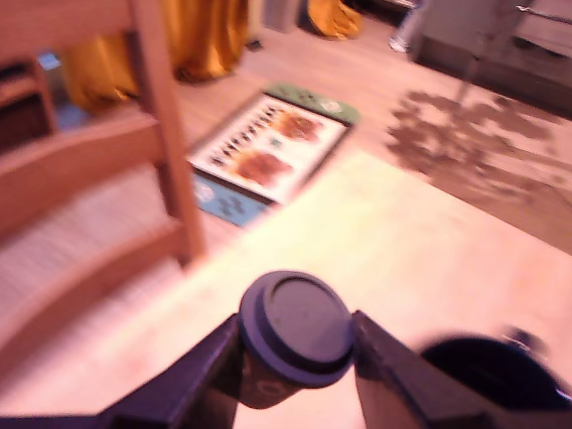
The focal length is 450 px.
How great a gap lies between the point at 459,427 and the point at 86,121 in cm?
179.1

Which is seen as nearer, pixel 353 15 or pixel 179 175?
pixel 179 175

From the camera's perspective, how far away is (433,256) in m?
0.365

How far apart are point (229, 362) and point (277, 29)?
8.436ft

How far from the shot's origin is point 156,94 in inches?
17.34

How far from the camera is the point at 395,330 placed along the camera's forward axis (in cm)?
31.0

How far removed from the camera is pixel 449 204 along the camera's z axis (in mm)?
414

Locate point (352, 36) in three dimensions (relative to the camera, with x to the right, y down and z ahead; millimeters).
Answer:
(362, -963, 2501)

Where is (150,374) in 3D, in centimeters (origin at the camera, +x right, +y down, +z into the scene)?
(-8.1, 9.6, 27.0)

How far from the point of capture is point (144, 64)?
425 millimetres

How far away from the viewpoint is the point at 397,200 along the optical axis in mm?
411

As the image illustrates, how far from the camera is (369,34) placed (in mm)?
2551

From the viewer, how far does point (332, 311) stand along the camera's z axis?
12.6 centimetres

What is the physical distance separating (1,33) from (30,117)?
99.4cm

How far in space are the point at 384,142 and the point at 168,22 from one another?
37.54 inches

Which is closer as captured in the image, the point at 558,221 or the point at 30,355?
the point at 30,355

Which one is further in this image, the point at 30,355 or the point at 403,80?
the point at 403,80

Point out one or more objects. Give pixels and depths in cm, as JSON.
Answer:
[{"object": "coffee capsule", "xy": [294, 336], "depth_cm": 11.5}]
